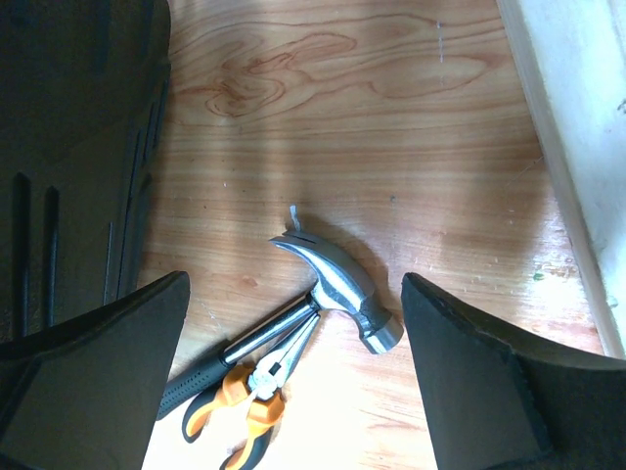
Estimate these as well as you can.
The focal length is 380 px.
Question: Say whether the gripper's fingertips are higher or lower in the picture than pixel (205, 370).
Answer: Higher

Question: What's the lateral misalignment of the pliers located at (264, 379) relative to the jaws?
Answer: Left by 19 millimeters

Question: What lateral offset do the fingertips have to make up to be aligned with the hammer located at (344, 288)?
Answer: Right by 22 millimeters

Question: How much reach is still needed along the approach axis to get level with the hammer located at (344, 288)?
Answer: 11 millimeters

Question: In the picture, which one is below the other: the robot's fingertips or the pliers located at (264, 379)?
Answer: The pliers located at (264, 379)

